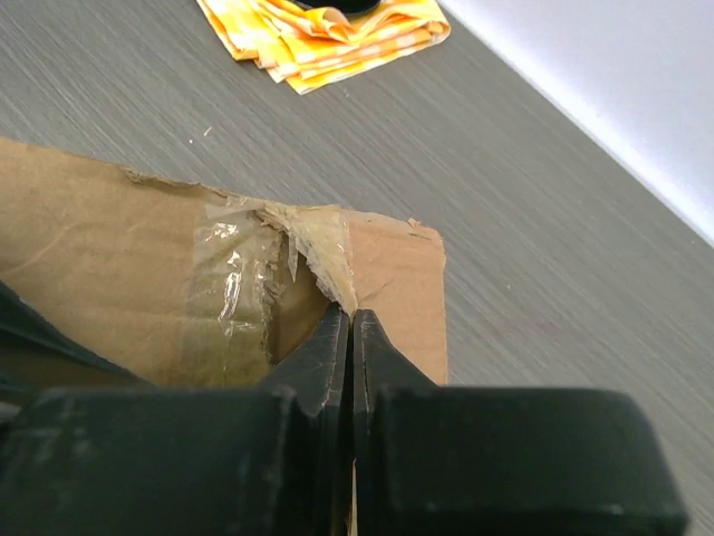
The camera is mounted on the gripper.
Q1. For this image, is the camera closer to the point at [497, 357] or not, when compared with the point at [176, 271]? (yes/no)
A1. No.

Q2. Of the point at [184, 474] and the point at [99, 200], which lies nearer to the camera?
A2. The point at [184, 474].

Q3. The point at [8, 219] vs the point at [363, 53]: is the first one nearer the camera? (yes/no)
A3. Yes.

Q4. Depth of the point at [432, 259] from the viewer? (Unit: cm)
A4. 17.6 centimeters.

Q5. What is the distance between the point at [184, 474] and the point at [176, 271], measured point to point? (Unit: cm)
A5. 12.7 centimeters.

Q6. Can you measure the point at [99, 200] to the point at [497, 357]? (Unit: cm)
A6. 30.7 centimeters.

